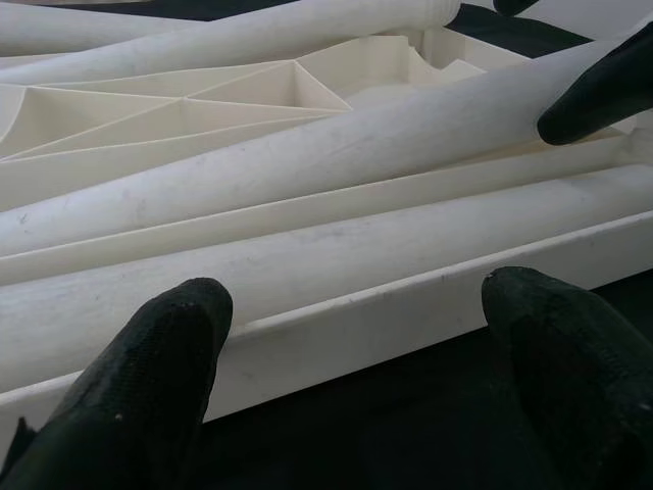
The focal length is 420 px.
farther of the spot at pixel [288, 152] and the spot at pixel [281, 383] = The spot at pixel [288, 152]
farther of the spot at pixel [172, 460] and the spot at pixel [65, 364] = The spot at pixel [65, 364]
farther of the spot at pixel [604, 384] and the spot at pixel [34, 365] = The spot at pixel [34, 365]
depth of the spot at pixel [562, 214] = 5.9 in
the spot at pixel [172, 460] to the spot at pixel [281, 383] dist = 2.3 in
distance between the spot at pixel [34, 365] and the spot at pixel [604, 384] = 4.7 in
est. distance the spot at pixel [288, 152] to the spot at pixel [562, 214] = 4.0 in
